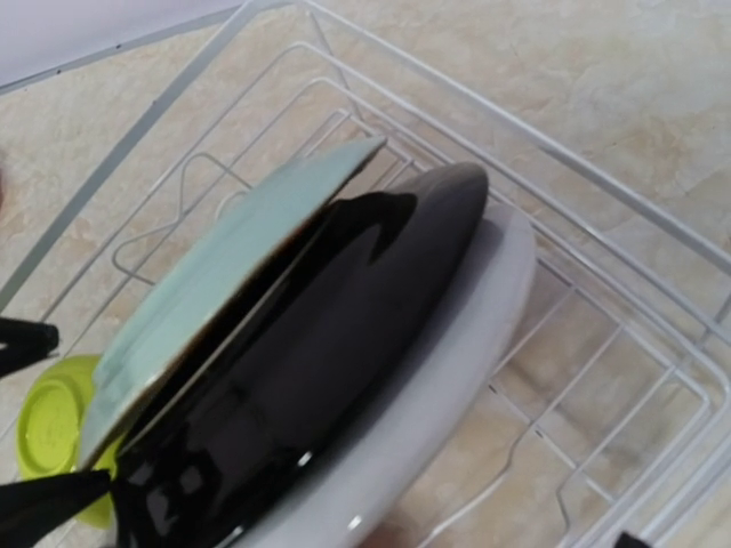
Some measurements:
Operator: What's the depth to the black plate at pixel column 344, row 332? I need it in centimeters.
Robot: Approximately 14.4cm.
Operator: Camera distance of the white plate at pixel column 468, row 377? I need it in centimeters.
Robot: Approximately 13.3cm.
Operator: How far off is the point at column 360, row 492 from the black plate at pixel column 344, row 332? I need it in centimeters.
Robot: Approximately 4.0cm.
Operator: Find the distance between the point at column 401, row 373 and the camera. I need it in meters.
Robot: Approximately 0.137m.
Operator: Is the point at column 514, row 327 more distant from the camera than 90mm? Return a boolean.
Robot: True
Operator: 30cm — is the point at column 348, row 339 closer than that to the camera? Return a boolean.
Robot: True
